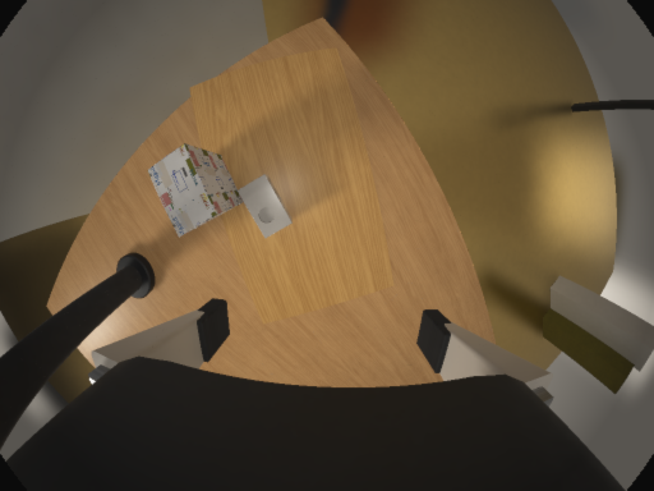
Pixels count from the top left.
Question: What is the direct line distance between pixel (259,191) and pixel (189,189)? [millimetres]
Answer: 120

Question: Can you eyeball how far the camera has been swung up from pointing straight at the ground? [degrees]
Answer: 17

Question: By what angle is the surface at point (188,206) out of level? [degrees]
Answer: 0

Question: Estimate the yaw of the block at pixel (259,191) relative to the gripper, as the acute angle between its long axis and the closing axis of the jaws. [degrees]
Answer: 59

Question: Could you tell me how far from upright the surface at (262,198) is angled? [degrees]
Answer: 90

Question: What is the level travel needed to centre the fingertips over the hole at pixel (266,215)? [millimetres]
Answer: 51

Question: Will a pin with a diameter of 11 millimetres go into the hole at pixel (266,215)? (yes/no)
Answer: yes

